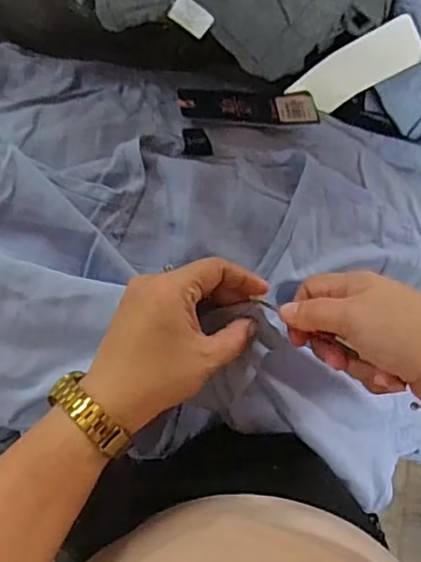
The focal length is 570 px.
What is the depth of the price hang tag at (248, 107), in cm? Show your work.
Edges: (178, 106), (318, 109)
Physical span ≈ 12.1 cm
Apparent span = √((318 − 178)² + (109 − 106)²) = 140 px
Depth = focal length × physical span ÷ apparent span = 570 × 12.1 ÷ 140 = 49.3 cm
